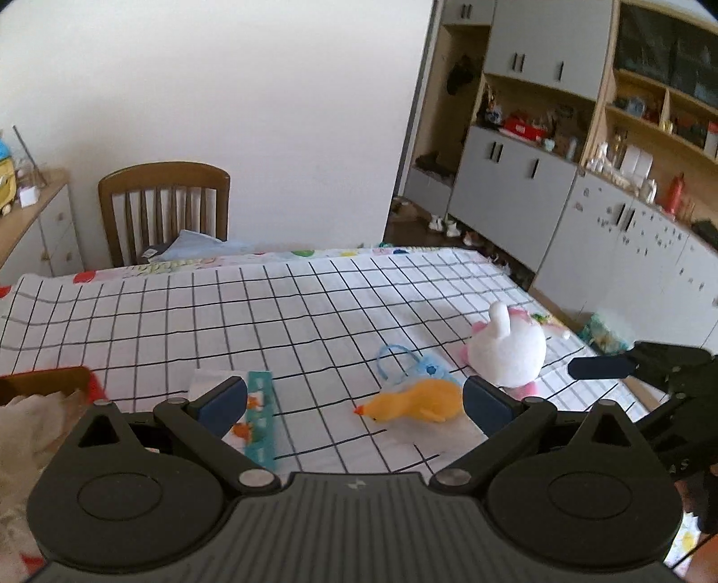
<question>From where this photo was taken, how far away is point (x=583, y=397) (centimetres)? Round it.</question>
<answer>39cm</answer>
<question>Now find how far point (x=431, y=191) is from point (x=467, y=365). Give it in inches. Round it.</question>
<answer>105in</answer>
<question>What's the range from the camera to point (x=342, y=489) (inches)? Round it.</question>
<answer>2in</answer>
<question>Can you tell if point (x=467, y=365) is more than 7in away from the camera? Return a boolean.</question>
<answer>True</answer>
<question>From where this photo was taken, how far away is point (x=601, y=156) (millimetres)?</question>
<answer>1528mm</answer>
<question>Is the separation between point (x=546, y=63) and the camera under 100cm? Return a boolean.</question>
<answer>False</answer>
